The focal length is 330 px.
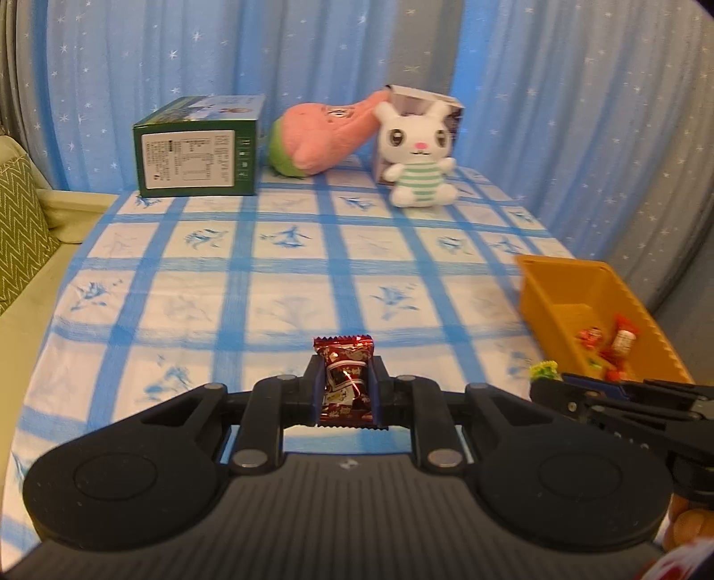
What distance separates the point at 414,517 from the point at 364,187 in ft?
1.963

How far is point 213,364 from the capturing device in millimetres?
281

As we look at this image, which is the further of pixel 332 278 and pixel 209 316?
pixel 332 278

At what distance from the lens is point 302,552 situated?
3.7cm

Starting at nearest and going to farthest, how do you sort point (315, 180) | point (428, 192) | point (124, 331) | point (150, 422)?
point (150, 422), point (124, 331), point (428, 192), point (315, 180)

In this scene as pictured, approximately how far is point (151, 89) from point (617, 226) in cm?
157.4

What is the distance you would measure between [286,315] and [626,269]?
1.322m

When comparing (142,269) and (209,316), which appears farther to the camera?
(142,269)

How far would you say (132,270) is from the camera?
0.347m

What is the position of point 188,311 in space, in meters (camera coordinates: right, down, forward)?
(-0.166, 0.030, 0.321)

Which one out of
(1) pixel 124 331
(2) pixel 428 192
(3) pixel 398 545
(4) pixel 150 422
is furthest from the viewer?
(2) pixel 428 192

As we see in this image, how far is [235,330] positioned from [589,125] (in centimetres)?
95.2

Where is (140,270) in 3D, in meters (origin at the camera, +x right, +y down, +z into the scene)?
(-0.253, -0.015, 0.350)

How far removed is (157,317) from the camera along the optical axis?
1.003ft

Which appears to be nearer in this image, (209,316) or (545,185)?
(209,316)

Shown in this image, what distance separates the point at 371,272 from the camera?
41.3cm

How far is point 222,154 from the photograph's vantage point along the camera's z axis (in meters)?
0.463

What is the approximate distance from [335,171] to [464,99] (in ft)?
1.385

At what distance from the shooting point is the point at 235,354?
0.962ft

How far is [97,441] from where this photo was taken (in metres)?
0.053

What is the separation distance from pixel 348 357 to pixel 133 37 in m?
1.053

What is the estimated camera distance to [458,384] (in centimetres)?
30.5

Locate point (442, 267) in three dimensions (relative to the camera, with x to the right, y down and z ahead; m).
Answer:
(0.130, -0.021, 0.447)
